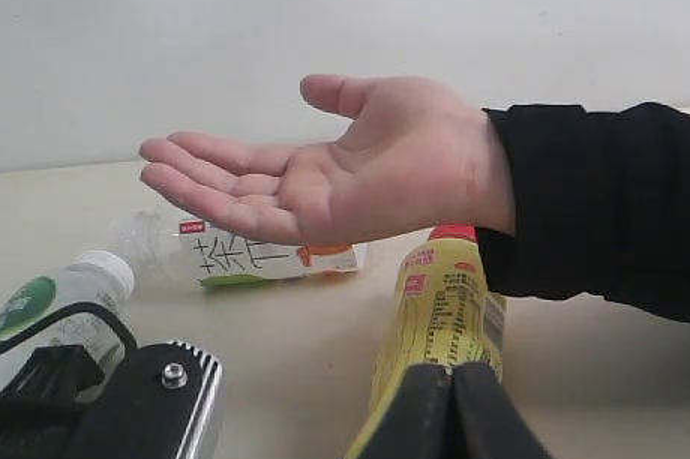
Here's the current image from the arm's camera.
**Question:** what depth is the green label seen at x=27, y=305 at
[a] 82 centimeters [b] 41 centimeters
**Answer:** b

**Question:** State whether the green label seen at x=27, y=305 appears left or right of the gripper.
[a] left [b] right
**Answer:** a

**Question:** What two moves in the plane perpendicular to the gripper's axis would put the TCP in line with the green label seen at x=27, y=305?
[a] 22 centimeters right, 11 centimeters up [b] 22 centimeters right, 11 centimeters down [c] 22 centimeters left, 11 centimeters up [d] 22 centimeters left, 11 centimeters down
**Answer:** d

